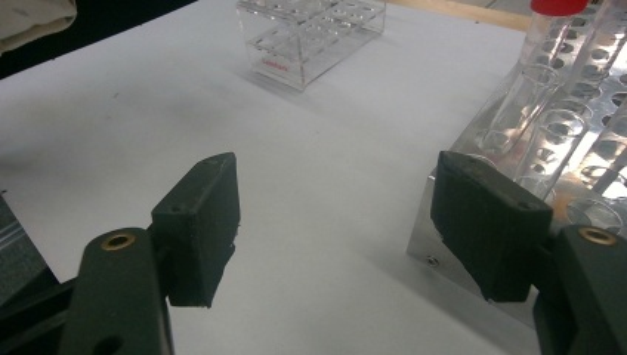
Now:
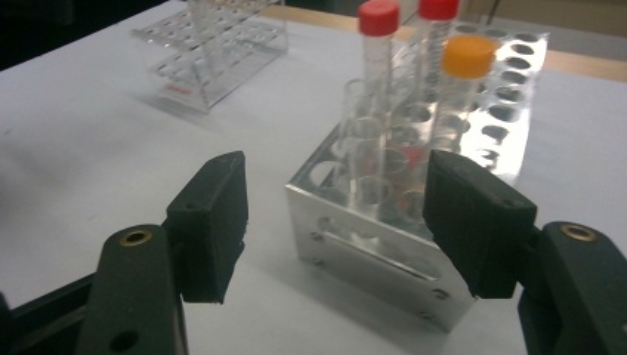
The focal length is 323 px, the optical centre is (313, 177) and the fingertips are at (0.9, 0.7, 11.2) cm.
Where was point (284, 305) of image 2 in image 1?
[394, 301]
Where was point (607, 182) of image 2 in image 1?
out of view
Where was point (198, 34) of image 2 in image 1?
[304, 9]
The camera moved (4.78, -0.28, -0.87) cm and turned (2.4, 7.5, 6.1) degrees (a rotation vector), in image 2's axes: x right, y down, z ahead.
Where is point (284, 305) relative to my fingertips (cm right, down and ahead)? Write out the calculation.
In image 1: (394, 301)
Lens distortion: small
Corrected for the turn = (394, 301) rotated by (-2.4, -7.5, -6.1) degrees = (364, 306)
Disparity in x = 364 − 284 = 80 px
Pixels from centre = 364 − 313 = 51 px
Depth = (focal length × move right − pixels from centre × move ahead) / disparity = (323 × 4.78 − 51 × (-0.87)) / 80 = (1543.94 − (-44.37)) / 80 = 1588.31 / 80 = 19.9 cm
Right of the camera = (x − centre x) × depth / focal length = (284 − 313) × 19.9 / 323 = -1.8 cm
Down from the camera = (y − centre y) × depth / focal length = (305 − 177) × 19.9 / 323 = 7.9 cm
Offset = (right, down, depth) − fingertips = (-1.8, 7.9, 19.9) − (0.9, 0.7, 11.2) = (-2.7, 7.2, 8.7) cm
Between the fingers? no
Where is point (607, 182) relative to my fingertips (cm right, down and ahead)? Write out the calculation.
In image 1: out of view, so can't triangulate
Depth by eye ≈ 25.0 cm
Right of the camera ≈ 23.0 cm
Down from the camera ≈ 0.4 cm
Offset = (right, down, depth) − fingertips = (23.0, 0.4, 25.0) − (0.9, 0.7, 11.2) = (22.1, -0.3, 13.8) cm
Between the fingers? no
